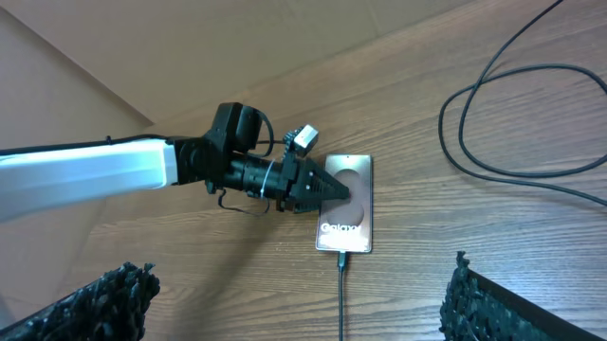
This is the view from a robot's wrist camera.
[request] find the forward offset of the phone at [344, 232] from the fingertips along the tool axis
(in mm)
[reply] 305 millimetres.
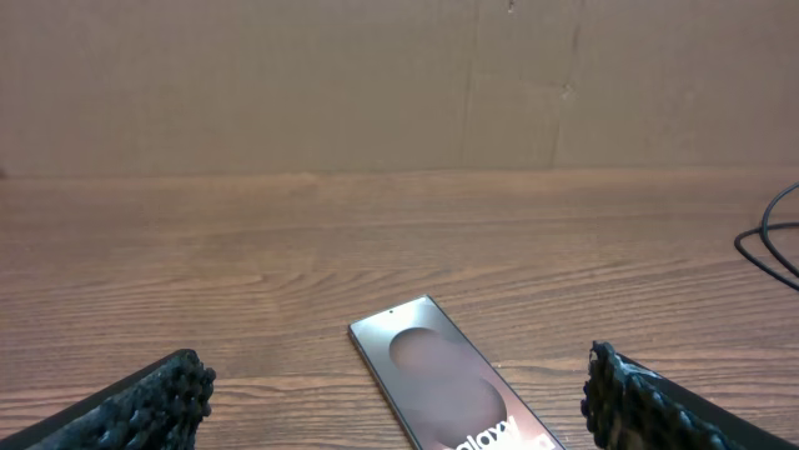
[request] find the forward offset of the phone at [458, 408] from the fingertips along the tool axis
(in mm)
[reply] 115 millimetres.
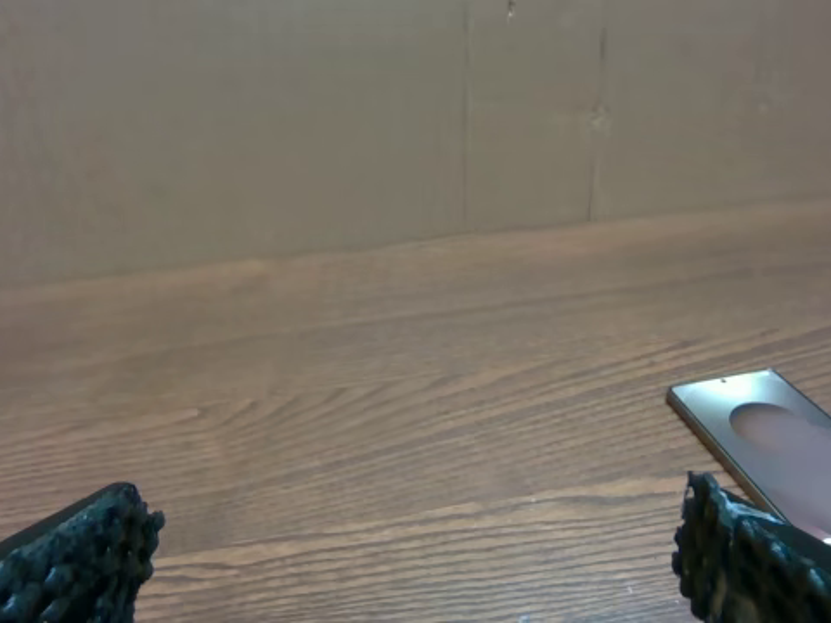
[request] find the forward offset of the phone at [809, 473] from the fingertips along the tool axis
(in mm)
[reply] 166 millimetres.
